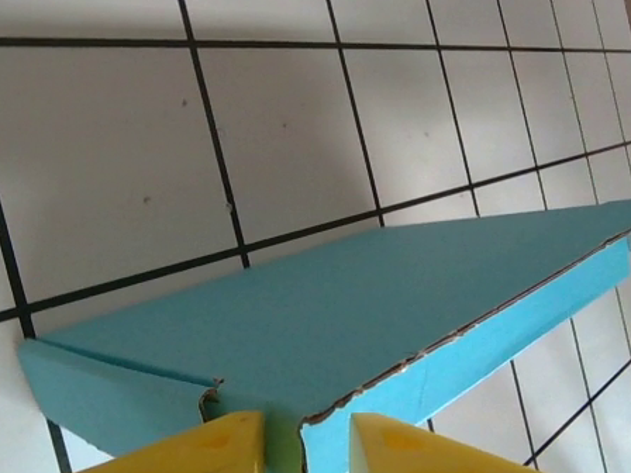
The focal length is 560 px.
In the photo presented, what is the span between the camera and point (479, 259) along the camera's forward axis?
7.24 inches

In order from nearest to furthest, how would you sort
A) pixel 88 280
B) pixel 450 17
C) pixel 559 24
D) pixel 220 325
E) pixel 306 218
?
1. pixel 220 325
2. pixel 88 280
3. pixel 306 218
4. pixel 450 17
5. pixel 559 24

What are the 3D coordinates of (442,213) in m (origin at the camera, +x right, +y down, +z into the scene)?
(0.084, -0.015, 0.371)

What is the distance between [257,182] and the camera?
0.275 metres

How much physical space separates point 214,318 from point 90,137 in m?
0.104

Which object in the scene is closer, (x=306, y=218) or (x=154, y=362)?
(x=154, y=362)

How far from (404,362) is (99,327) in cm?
12.6

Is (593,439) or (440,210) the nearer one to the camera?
(440,210)

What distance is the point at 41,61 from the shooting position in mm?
214

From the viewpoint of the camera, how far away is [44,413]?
0.193 meters

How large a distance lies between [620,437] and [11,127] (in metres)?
0.533

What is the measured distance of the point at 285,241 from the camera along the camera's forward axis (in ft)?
0.924

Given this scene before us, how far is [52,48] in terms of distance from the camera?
0.712 ft

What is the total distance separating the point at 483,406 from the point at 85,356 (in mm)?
289

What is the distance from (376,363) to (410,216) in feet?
0.810

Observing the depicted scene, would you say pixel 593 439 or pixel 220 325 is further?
pixel 593 439

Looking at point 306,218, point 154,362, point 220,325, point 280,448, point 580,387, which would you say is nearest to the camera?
point 280,448

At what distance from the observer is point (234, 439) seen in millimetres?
79

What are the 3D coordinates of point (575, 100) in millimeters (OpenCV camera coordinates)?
(244, -128, 528)

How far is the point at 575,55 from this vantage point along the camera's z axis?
54.0 centimetres

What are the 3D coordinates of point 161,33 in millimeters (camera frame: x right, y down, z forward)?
(-70, -92, 250)

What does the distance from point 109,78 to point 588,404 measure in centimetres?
44.5

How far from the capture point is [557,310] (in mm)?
161
